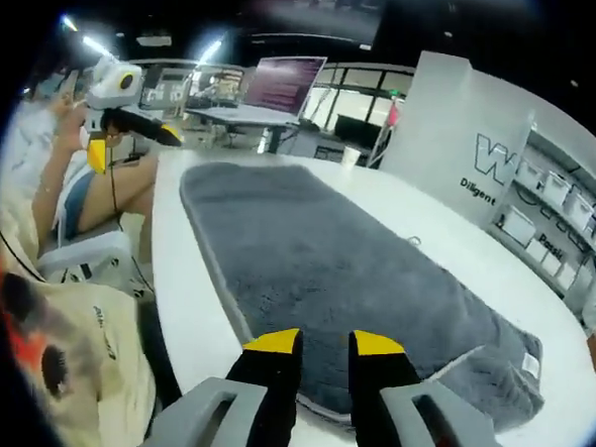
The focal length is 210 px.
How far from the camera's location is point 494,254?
19.47 inches

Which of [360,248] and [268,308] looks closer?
[268,308]

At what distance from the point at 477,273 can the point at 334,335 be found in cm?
39.9

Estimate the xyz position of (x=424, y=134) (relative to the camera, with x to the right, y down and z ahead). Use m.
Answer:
(1.564, -1.155, 2.190)

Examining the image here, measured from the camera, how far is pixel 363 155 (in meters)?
2.740

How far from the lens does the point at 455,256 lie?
1.234 feet

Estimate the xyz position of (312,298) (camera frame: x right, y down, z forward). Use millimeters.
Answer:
(13, 70, 191)

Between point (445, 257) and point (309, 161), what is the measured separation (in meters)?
0.566

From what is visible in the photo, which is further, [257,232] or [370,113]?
[370,113]

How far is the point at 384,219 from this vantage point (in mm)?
437

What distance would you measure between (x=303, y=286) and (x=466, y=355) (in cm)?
20.0

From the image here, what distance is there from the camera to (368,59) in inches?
120.00

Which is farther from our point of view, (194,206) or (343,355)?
(194,206)

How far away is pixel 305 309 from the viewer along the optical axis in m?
0.177

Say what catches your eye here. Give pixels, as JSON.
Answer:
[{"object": "small white tag", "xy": [530, 364]}]

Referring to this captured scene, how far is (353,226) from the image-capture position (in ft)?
1.151

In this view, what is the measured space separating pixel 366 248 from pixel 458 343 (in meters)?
0.185

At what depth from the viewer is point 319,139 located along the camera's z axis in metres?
2.280
